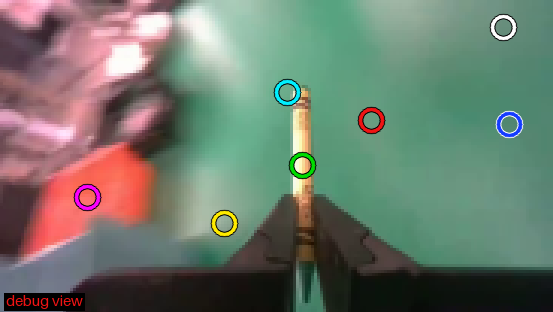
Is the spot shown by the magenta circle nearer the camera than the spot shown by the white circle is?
No.

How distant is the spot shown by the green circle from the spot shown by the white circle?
Roughly 18.6 centimeters.

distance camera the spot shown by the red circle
Roughly 21.6 centimeters.

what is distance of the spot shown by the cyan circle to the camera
Roughly 27.4 centimeters.

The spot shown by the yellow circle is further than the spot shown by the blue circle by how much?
Roughly 9.6 centimeters.

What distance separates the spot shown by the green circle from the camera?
Roughly 10.4 centimeters.

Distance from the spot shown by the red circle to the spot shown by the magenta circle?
Roughly 33.0 centimeters.

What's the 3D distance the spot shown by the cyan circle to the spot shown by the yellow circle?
Roughly 13.8 centimeters.

